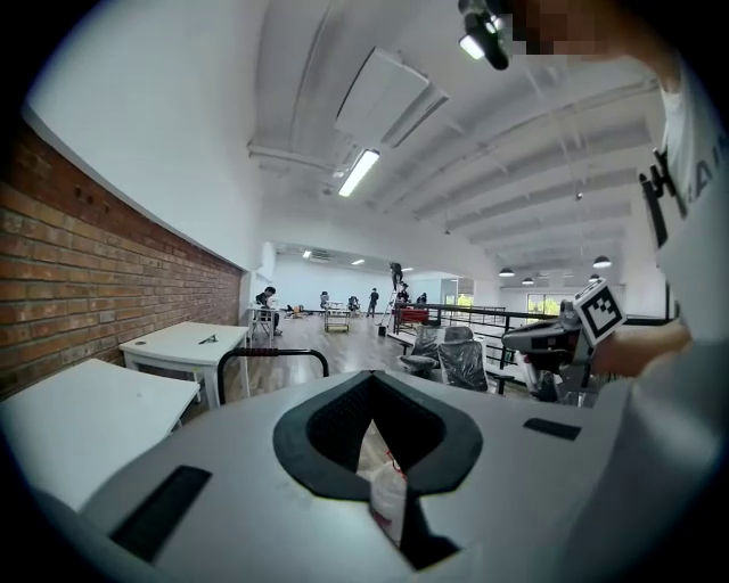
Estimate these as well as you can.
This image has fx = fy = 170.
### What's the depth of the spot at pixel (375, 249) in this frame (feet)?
approx. 13.6 ft

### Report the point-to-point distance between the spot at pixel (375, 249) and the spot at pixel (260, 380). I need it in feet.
approx. 11.6 ft

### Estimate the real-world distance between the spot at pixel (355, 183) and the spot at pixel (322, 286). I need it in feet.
approx. 12.1 ft

